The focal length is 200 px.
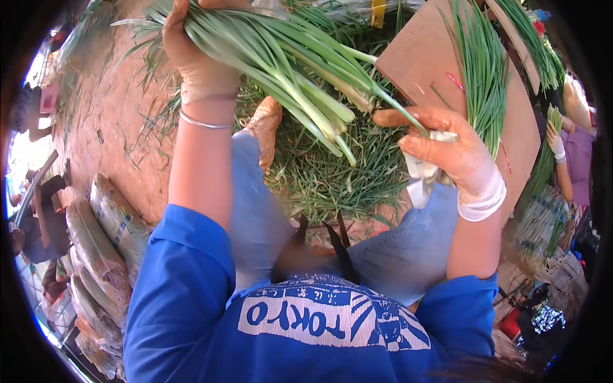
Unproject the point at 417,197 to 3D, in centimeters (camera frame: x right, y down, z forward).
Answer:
(11.0, 1.2, 17.2)

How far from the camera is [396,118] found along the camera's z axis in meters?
0.165

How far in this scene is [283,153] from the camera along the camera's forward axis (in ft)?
2.373

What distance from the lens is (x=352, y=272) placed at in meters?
0.324

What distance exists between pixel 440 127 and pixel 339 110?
0.096 meters

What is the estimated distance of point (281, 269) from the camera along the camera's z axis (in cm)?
33.9

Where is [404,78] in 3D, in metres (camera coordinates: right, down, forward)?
(0.171, -0.189, 0.274)

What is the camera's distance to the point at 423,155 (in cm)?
14.2

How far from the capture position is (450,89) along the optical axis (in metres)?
0.275

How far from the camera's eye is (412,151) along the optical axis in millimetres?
145

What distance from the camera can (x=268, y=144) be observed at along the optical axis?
0.652 metres

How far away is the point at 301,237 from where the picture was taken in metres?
0.410

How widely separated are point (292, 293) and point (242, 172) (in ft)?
0.635

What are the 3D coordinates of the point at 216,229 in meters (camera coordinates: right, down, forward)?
(-0.111, 0.053, 0.221)
